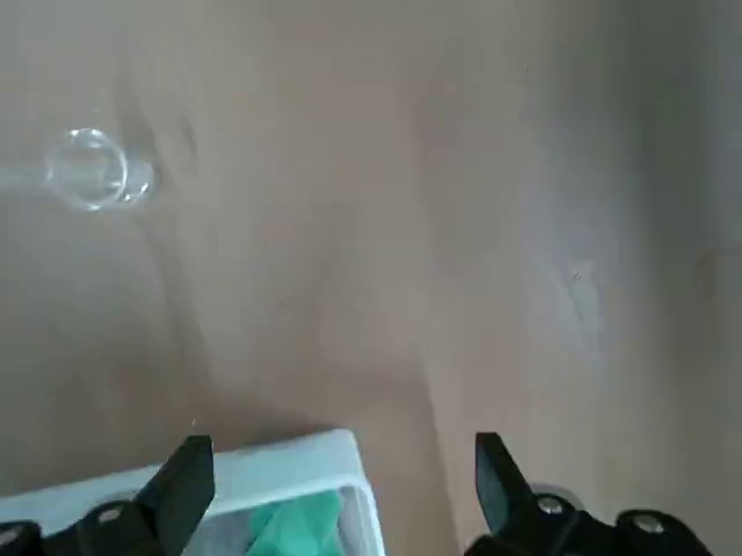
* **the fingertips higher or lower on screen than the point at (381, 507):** Higher.
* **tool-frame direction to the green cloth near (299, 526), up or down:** Down.
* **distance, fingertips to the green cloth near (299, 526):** 25 cm.
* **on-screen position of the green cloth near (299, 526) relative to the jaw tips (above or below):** Below.
